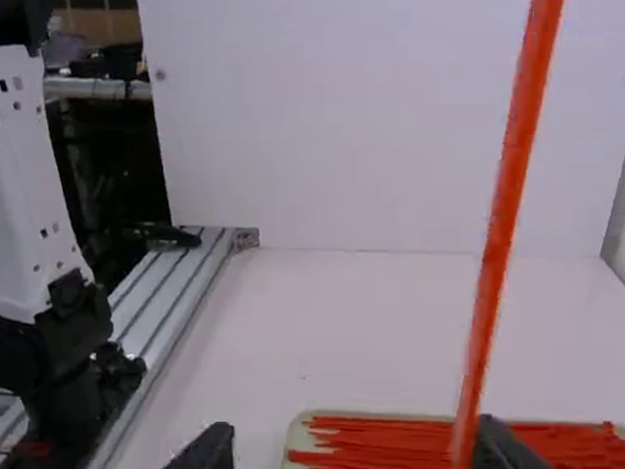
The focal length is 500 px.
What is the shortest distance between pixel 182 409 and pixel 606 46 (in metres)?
0.775

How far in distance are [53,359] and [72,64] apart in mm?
1680

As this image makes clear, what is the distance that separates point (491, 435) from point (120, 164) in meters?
1.967

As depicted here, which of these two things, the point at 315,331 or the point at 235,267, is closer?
the point at 315,331

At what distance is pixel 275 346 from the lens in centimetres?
66.1

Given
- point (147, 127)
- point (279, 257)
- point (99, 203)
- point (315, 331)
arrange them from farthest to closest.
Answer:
point (99, 203)
point (147, 127)
point (279, 257)
point (315, 331)

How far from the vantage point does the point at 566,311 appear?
2.349 feet

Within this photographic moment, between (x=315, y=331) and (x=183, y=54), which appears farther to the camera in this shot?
(x=183, y=54)

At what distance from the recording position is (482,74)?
2.516ft

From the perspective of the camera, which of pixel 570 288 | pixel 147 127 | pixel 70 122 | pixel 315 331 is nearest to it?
pixel 315 331

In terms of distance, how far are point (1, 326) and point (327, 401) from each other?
32.8cm

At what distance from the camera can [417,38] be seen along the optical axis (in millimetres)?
757

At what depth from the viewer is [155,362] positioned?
59.1 centimetres

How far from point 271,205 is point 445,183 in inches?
11.92

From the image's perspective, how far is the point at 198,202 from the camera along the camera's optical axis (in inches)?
35.82

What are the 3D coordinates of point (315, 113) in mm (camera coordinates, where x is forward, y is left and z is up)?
(819, -5, 194)

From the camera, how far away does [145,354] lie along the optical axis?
0.601 metres

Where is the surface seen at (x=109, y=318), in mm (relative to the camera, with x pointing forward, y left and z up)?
(457, 181, -76)

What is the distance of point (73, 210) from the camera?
6.827 ft

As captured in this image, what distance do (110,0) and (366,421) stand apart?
2.485 meters

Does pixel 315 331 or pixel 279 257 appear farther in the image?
pixel 279 257

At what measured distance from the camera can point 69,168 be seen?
1.988m

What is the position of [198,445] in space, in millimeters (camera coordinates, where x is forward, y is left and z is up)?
(80, 18, -34)
